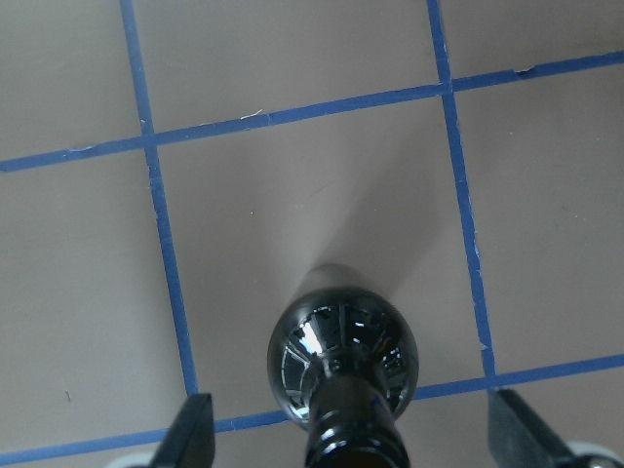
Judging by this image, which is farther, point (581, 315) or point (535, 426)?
point (581, 315)

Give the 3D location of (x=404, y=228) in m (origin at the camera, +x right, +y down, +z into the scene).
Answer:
(0.069, -0.002, 0.362)

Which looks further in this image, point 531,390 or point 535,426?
point 531,390

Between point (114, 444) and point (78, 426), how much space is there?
3.3 cm

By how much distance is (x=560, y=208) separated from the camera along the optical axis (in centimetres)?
35.9

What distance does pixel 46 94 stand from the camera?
1.195ft

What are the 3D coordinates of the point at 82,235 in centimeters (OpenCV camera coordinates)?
(-19.2, 0.3, 36.7)

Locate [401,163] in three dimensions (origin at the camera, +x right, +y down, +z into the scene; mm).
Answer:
(67, -54, 360)

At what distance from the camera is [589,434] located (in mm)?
364

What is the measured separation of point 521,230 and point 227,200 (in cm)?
23.7

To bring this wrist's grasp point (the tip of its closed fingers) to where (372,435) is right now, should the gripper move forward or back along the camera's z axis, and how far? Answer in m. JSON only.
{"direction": "back", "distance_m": 0.025}

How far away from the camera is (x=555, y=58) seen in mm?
356

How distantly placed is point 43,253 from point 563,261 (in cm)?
42.2

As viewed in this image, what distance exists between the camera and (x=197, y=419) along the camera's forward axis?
0.127m

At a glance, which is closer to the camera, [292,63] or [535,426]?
[535,426]

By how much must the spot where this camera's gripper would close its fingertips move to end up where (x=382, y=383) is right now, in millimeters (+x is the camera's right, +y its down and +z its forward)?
(16, 3, 27)

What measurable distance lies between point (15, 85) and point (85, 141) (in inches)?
2.93

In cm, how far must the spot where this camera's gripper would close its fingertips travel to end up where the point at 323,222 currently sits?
21.4

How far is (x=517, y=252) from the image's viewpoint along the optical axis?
1.184 feet

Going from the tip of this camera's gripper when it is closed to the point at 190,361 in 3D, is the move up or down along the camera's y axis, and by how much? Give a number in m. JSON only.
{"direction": "down", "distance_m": 0.046}

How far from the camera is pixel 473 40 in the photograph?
35.7 cm

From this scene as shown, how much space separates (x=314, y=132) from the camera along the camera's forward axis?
36.1 cm

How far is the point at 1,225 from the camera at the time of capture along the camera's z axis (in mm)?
368

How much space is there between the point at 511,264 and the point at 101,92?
1.175 feet

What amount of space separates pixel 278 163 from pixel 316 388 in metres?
0.220
